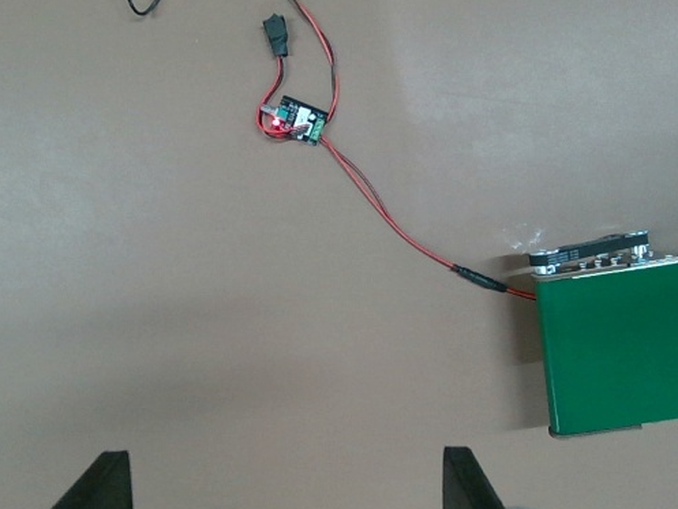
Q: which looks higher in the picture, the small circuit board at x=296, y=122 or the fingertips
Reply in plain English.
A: The small circuit board at x=296, y=122 is higher in the picture.
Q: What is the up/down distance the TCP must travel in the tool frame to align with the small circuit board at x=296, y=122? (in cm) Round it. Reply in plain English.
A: Looking through the wrist camera, the vertical separation between the gripper's forward line and the small circuit board at x=296, y=122 is 17 cm up.
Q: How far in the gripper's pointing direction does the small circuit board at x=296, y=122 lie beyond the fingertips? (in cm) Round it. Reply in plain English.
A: Only counting the approach direction, the small circuit board at x=296, y=122 is forward of the fingertip plane by 38 cm.
